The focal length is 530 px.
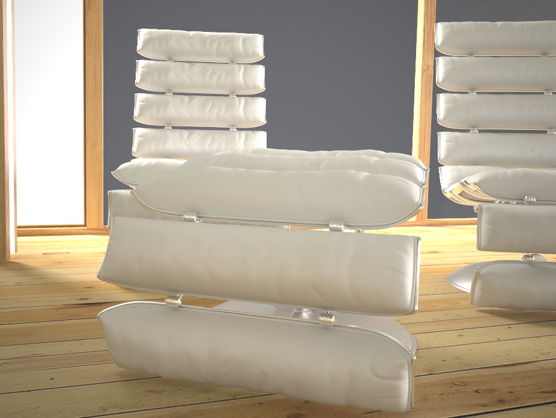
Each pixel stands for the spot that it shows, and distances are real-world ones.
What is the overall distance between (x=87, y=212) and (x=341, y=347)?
207cm

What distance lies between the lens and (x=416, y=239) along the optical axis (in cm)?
85

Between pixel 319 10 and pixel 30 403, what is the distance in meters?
2.56

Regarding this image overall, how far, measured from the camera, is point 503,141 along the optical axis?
6.45 ft

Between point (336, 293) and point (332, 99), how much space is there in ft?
7.57

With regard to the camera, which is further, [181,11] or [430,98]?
[430,98]

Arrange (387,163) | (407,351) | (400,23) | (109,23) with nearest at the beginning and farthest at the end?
(407,351) < (387,163) < (109,23) < (400,23)

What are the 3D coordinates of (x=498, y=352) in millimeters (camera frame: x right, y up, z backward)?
(482, -314, -1189)

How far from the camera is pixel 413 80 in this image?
3.15m

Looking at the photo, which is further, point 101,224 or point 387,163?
point 101,224

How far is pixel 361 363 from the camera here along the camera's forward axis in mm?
832

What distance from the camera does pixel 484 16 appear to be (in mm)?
3261

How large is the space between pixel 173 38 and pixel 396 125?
1.45 metres

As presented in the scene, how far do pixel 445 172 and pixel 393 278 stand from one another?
1251 mm

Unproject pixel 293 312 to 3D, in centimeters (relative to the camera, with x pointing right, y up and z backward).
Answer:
(3, -22, -116)

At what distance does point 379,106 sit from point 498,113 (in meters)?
1.15

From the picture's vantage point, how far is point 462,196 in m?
1.74

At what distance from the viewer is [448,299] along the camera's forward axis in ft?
5.28

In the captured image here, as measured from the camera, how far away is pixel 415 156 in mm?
3210

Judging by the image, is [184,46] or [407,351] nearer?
[407,351]

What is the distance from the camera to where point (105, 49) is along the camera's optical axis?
259 centimetres

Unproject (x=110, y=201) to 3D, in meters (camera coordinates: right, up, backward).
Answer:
(-0.51, 0.02, -1.62)

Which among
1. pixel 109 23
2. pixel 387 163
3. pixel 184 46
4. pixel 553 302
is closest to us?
pixel 387 163
